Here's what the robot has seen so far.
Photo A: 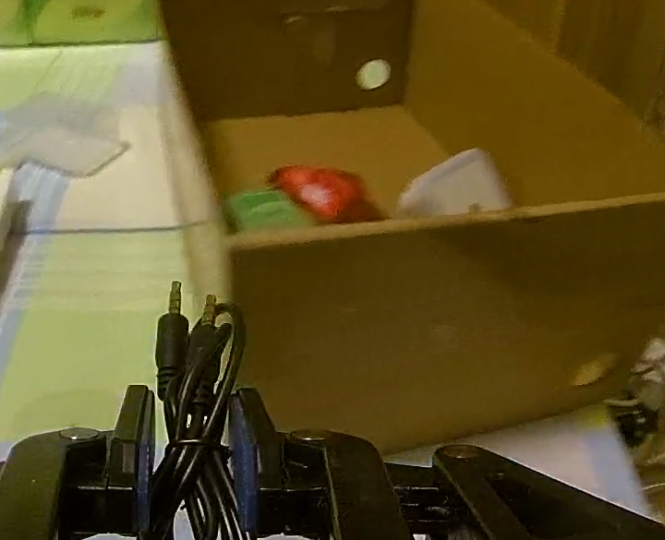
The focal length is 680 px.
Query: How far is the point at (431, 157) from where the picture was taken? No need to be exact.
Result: About 521 millimeters.
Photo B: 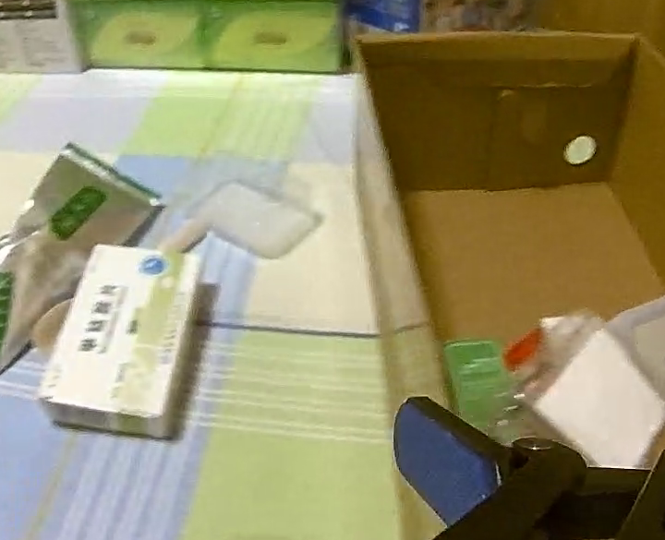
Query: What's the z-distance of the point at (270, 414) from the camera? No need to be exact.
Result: It's roughly 376 millimeters from the lens.
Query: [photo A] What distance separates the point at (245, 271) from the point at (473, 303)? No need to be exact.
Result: Best guess: 91 millimeters.
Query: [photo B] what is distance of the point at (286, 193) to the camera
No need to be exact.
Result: Roughly 514 millimeters from the viewpoint.
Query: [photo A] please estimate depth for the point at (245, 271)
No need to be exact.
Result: Maybe 220 millimeters.
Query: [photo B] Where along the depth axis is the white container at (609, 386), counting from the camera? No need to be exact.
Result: 282 millimeters from the camera.
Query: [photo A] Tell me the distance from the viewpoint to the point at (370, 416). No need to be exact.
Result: About 286 millimeters from the camera.
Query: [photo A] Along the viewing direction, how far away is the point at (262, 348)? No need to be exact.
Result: Close to 244 millimeters.
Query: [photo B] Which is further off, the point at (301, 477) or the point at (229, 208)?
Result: The point at (229, 208), it's more distant.
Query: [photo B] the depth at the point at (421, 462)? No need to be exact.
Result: 123 millimeters.
